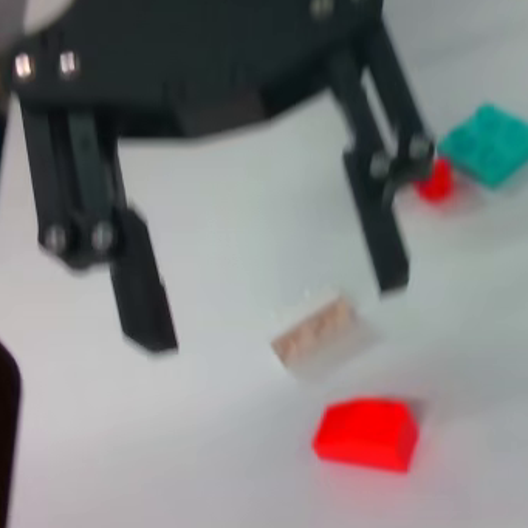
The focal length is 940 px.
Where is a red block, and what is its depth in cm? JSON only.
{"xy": [366, 432], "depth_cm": 29.7}
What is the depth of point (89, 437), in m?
0.344
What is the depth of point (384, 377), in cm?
32.8
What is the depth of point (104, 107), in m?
0.217
